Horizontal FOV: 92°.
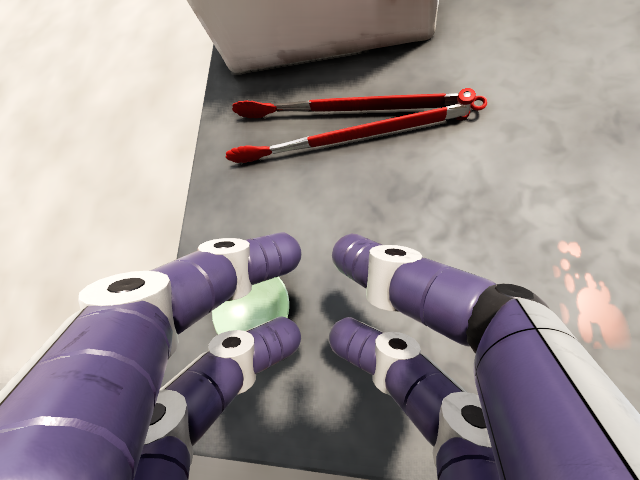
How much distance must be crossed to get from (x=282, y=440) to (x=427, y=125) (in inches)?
13.40

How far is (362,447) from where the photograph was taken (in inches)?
10.14

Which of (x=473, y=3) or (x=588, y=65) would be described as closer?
(x=588, y=65)

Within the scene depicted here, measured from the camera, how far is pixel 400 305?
0.454 ft

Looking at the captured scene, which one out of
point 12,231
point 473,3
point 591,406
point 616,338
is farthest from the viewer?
point 12,231

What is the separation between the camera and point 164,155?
1.387m

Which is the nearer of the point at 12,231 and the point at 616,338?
the point at 616,338

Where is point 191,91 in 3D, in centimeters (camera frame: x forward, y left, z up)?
(146.6, 61.3, 70.8)

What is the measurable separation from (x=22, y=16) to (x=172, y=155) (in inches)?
72.01

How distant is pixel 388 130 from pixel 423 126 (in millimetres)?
39

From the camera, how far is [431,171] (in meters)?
0.314

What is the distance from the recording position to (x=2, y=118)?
1.751 m

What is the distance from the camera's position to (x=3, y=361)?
1.259 metres

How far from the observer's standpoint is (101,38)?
175.8cm

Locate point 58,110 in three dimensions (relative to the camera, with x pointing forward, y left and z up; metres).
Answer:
(1.656, 1.408, 0.697)

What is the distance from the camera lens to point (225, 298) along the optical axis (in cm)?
14.5

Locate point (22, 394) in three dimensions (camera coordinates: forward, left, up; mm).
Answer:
(62, 60, -31)

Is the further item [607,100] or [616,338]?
[607,100]

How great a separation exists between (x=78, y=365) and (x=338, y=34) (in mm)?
402

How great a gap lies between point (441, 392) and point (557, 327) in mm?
72

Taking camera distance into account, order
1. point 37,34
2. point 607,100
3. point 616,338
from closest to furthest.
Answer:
point 616,338 < point 607,100 < point 37,34

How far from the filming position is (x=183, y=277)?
12.4 centimetres

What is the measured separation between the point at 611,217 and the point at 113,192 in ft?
5.406
